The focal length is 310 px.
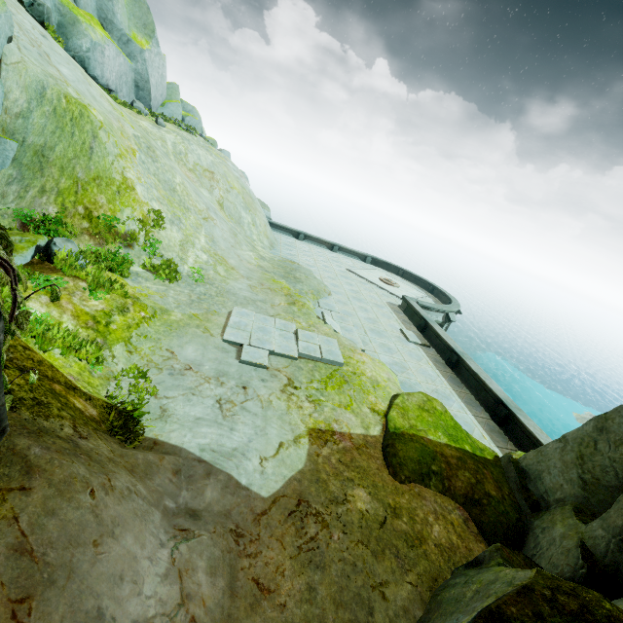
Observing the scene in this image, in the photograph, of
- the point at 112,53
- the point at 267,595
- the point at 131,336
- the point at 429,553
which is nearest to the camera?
the point at 267,595

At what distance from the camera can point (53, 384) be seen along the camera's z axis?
165 inches

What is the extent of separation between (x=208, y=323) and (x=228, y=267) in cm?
521

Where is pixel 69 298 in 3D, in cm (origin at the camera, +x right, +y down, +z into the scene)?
(-563, -31, 725)

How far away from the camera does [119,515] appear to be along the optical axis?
3207 millimetres

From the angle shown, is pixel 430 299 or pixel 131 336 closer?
pixel 131 336

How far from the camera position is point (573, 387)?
248 feet

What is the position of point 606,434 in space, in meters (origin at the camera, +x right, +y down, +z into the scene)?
(6.45, 2.69, 6.80)

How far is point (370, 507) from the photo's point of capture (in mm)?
6070

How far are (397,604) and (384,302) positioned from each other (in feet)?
59.7

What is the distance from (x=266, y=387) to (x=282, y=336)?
9.25ft

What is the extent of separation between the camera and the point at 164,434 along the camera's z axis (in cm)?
590

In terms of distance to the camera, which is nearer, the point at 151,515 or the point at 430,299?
the point at 151,515

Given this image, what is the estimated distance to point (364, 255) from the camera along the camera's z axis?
32312 mm

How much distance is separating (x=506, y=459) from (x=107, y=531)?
952 cm

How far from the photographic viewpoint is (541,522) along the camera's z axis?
6688 millimetres

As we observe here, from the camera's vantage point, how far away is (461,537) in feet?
20.4

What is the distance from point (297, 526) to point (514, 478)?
618 centimetres

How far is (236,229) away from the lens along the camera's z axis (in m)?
20.2

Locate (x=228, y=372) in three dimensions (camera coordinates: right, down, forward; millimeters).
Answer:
(-2211, 1616, 8273)

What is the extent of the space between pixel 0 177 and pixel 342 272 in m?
19.8

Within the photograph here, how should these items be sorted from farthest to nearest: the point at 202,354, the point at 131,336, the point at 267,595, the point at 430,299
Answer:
the point at 430,299 > the point at 202,354 > the point at 131,336 > the point at 267,595

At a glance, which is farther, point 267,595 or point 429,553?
point 429,553
